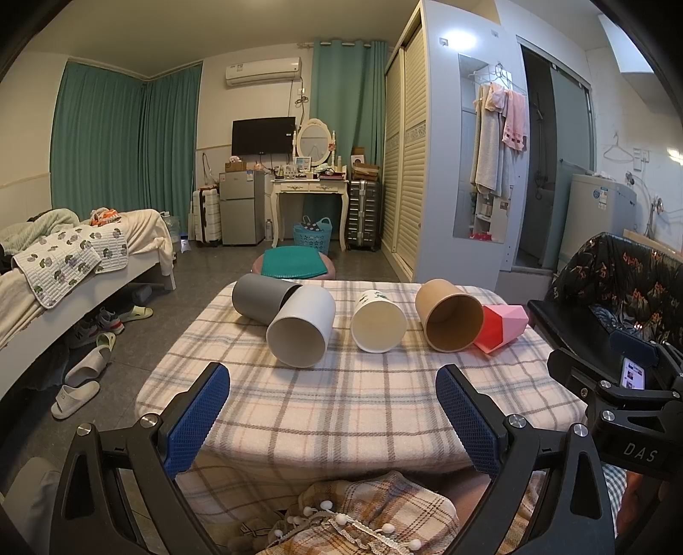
How wide should I open the fingers to get around the white smooth cylindrical cup seen at <297, 336>? -> 6.6 cm.
I'd like to know which is nearer the camera: the white smooth cylindrical cup seen at <297, 336> or the green cushion seen at <302, 263>. -> The white smooth cylindrical cup.
Out of the plaid woven cloth seen at <359, 415> and the grey cup seen at <259, 297>, which is closer in? -> The plaid woven cloth.
